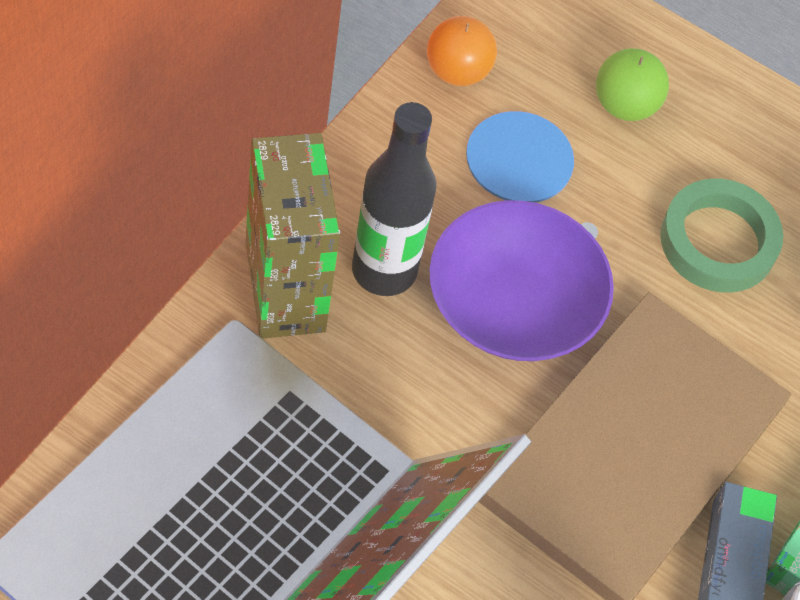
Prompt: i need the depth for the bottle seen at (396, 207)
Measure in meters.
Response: 1.47 meters

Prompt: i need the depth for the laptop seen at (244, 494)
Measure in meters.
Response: 1.47 meters

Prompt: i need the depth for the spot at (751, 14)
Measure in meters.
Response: 2.90 meters

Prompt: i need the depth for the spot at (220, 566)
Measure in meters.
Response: 1.43 meters

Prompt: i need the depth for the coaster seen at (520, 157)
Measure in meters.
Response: 1.68 meters

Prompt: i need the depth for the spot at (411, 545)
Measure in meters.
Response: 1.30 meters

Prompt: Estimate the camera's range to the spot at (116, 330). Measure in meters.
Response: 2.10 meters

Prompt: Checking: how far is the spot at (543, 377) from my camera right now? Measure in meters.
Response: 1.57 meters

